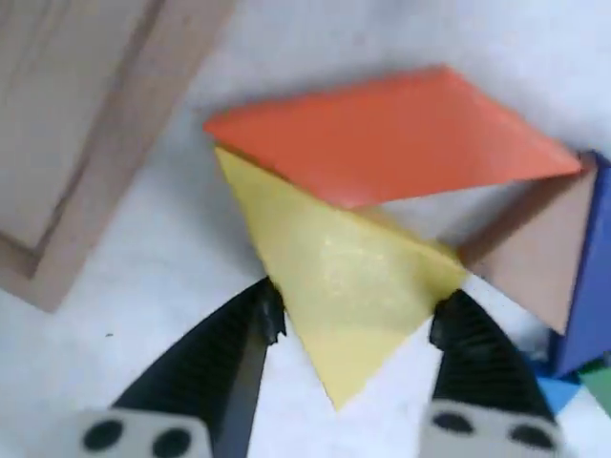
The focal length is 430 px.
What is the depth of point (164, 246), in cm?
11.6
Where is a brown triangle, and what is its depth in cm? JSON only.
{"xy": [525, 252], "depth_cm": 10.2}
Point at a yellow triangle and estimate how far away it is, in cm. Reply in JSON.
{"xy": [344, 272], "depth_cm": 11.1}
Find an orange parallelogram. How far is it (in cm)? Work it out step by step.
Location: (401, 134)
Edges: (381, 79), (400, 198)
Span in pixels = √((400 - 381)² + (198 - 79)²) = 121 px
Physical span ≈ 2.7 cm
Distance from the camera = focal length × physical span / span in pixels = 430 × 2.7 / 121 = 9.6 cm
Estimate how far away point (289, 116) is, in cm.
8.9
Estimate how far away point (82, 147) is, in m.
0.098
